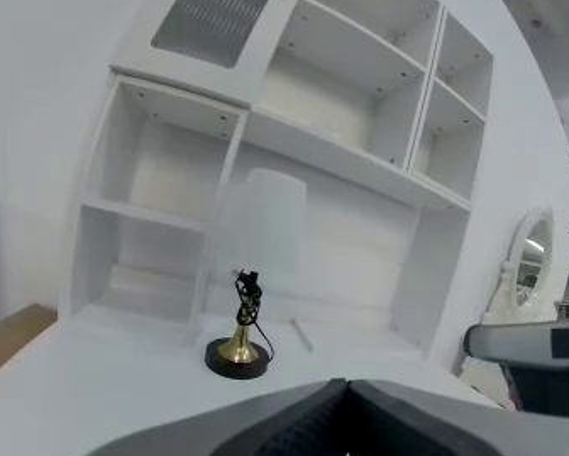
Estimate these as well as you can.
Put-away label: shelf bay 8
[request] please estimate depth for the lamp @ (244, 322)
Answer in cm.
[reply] 47.8 cm
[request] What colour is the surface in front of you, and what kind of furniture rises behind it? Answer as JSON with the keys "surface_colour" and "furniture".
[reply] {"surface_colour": "white", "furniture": "shelves"}
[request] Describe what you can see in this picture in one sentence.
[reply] A table lamp with a white shade, a brass-coloured stem and a dark round base stands on a white desk in front of white shelving, with an oval mirror off to the right.
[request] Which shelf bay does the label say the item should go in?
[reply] The label says it should go in shelf bay 8.
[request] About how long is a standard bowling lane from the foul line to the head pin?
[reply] It is about 18.3 metres, or 60 feet, from the foul line to the head pin.
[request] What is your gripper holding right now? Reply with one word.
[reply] Nothing
